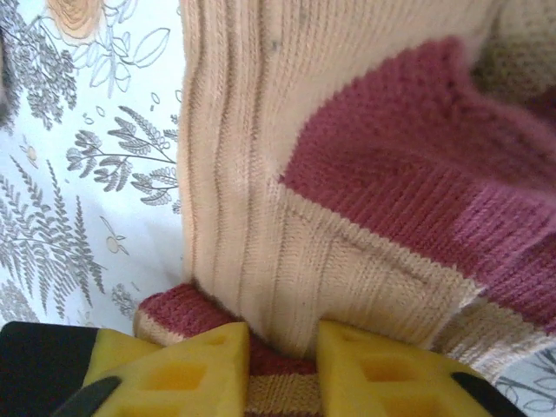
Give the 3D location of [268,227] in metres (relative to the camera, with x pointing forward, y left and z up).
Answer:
(0.093, 0.003, -0.005)

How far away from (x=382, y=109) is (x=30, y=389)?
0.361 ft

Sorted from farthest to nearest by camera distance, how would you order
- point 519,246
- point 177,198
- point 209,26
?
1. point 177,198
2. point 209,26
3. point 519,246

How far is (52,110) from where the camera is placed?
0.153 metres

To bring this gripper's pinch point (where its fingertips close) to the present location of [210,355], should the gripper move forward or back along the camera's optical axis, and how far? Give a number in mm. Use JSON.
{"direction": "back", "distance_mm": 22}

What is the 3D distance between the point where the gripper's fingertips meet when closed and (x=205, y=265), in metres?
0.038

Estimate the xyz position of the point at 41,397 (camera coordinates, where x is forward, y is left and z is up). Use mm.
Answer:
(86, 61, -48)

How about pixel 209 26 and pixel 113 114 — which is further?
pixel 113 114

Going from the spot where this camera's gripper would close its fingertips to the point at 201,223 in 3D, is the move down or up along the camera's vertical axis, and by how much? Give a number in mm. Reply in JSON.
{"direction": "up", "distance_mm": 31}

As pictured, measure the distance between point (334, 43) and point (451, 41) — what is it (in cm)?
2.4

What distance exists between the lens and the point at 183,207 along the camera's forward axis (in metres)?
0.115

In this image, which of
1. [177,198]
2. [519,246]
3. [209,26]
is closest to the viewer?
[519,246]

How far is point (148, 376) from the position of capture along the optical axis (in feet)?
0.210

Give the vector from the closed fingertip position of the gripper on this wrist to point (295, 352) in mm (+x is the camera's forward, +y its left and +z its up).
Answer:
(4, -3, -6)

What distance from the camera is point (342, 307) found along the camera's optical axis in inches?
3.32

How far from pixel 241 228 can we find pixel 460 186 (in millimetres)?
59

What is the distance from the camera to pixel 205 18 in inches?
3.48

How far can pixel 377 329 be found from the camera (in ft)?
0.264

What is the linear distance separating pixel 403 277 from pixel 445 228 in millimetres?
15

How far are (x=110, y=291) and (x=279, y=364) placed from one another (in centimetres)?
10.8

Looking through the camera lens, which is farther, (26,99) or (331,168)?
(26,99)

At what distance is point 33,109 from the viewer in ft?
0.533

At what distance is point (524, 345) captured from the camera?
0.219ft

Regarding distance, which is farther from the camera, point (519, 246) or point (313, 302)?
point (313, 302)

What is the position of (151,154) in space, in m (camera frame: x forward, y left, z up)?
(0.122, 0.047, 0.019)

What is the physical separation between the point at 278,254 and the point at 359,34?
5.6cm

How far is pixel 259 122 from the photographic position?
8.9 centimetres
